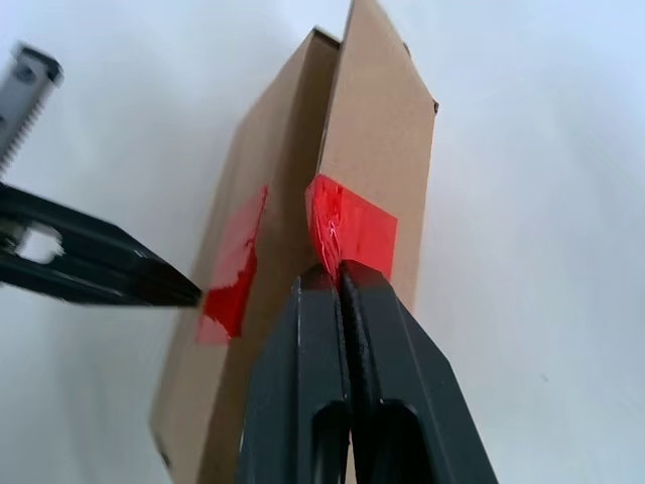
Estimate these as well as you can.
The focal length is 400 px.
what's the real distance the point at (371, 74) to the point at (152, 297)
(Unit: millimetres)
120 millimetres
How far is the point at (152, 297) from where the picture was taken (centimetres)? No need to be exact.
16 centimetres
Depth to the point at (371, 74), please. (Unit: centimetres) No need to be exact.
12 centimetres
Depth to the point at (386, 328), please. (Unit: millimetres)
66 millimetres
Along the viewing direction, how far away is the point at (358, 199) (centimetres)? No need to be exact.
11 centimetres
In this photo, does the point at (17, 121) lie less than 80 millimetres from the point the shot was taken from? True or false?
false
